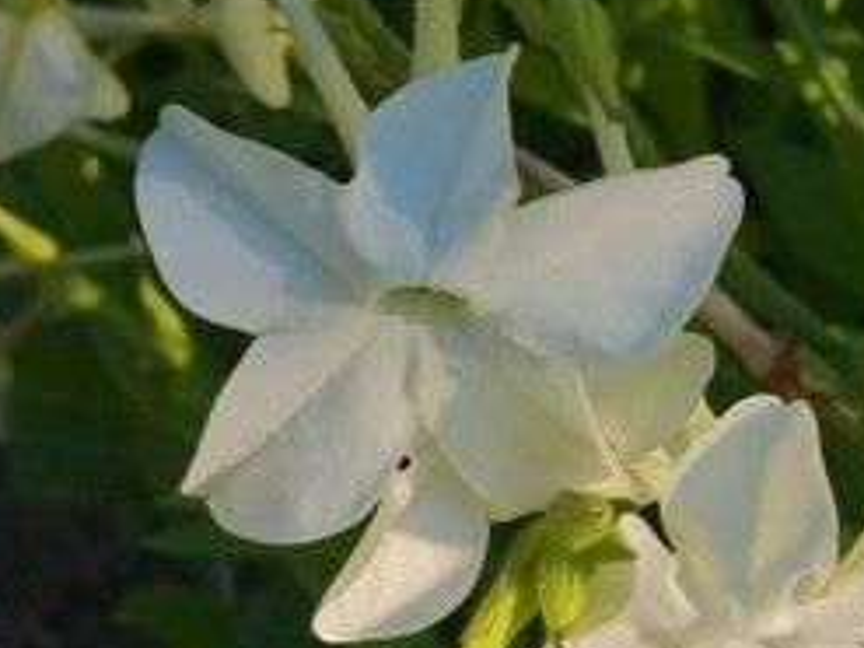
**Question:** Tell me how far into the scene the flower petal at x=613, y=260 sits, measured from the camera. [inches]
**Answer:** 15.4 inches

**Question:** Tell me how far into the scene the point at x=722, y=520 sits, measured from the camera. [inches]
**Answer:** 16.1 inches

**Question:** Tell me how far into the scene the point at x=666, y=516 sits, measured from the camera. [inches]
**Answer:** 16.0 inches

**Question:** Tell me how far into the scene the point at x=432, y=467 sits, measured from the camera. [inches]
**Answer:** 15.8 inches

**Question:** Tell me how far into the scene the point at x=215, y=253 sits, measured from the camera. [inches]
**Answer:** 15.4 inches

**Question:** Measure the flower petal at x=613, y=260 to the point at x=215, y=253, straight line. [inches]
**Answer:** 1.3 inches

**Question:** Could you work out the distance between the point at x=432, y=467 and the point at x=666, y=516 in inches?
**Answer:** 0.9 inches

